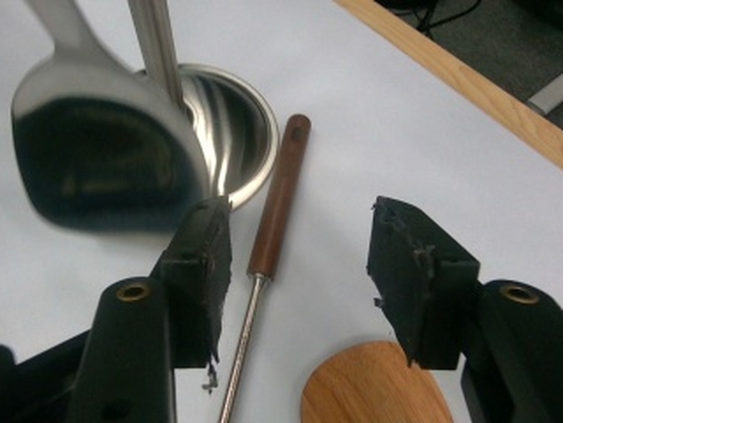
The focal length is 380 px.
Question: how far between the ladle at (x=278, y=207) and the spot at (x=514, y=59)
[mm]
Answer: 1440mm.

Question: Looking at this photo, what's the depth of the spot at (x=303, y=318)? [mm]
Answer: 224mm.

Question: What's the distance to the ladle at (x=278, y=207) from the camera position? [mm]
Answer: 238mm.

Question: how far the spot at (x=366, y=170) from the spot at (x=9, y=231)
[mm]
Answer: 241mm.

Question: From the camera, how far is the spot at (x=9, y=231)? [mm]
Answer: 231mm.

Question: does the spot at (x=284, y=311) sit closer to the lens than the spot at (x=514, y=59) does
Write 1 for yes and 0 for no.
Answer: 1

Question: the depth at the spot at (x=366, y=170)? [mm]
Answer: 279mm.

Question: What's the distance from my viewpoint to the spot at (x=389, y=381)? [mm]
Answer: 205mm.

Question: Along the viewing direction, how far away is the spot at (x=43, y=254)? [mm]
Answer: 226mm.

